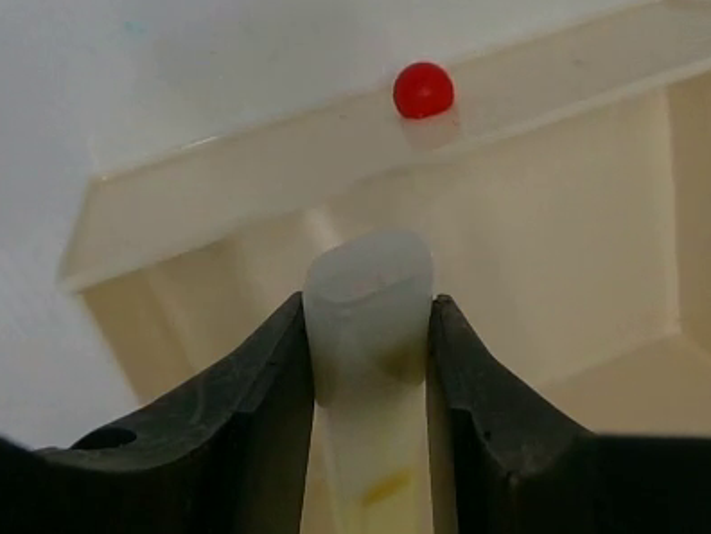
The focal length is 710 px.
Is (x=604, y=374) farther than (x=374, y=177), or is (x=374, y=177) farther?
(x=604, y=374)

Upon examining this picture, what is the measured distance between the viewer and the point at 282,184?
0.20 m

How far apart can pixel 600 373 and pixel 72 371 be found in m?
0.23

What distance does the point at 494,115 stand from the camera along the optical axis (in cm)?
19.7

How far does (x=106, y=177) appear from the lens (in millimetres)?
241

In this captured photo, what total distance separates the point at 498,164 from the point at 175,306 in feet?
0.44

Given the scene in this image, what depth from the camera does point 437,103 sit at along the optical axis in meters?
0.21

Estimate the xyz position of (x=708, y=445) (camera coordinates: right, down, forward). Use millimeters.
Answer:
(17, 9, 33)

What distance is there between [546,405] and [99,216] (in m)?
0.16

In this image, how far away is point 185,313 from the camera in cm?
27.0

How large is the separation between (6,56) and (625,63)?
0.622 feet

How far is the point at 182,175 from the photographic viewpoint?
222 millimetres

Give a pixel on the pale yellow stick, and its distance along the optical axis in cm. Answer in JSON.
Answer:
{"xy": [367, 286], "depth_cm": 12.4}

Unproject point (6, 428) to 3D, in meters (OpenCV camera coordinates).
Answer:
(-0.132, 0.061, 0.279)

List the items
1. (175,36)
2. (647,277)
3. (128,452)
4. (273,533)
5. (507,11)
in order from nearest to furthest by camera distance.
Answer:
(128,452) < (273,533) < (175,36) < (507,11) < (647,277)

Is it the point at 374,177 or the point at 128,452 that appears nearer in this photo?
the point at 128,452

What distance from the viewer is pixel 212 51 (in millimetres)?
230

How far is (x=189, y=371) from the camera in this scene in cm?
27.6
